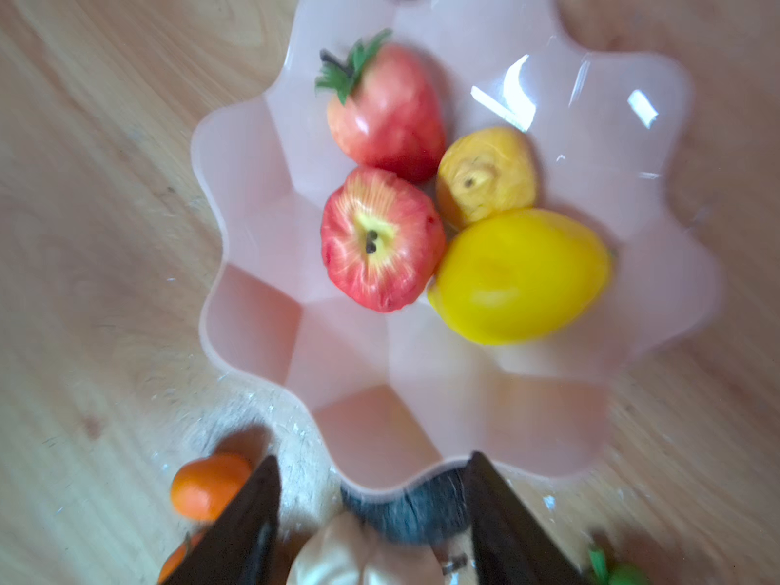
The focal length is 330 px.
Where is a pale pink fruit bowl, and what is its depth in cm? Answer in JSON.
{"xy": [412, 397], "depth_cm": 18.9}
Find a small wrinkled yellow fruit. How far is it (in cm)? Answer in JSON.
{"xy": [487, 184], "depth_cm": 16.7}
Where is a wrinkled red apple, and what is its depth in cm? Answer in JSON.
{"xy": [380, 228], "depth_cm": 15.5}
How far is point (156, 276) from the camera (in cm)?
23.9
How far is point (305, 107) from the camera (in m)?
0.21
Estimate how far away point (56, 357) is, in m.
0.24
